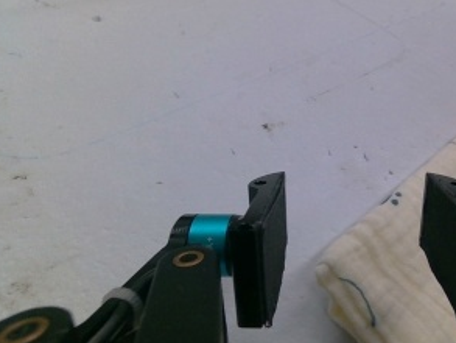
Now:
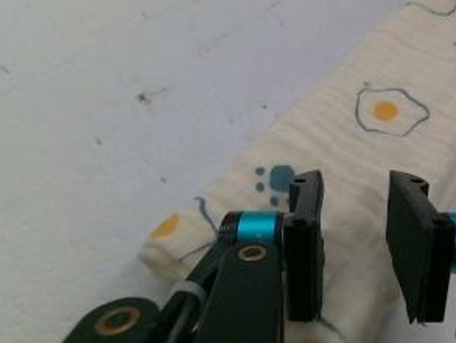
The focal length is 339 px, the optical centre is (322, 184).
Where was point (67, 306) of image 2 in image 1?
hidden
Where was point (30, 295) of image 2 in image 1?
hidden
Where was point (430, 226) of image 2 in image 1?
on the gripper
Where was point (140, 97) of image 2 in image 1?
[264, 126]
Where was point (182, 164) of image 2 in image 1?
[292, 178]
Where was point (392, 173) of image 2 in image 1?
moved
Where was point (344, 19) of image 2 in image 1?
[422, 91]
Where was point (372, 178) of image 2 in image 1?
hidden
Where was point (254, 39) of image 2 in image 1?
[350, 97]
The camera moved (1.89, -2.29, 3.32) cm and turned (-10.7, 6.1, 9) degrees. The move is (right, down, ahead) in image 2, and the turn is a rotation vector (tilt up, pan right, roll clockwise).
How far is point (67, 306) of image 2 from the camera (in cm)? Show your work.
Same point in image 1: hidden, so can't triangulate
Depth ≈ 10.2 cm
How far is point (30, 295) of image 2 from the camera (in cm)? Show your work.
Same point in image 1: hidden, so can't triangulate
Depth ≈ 10.2 cm
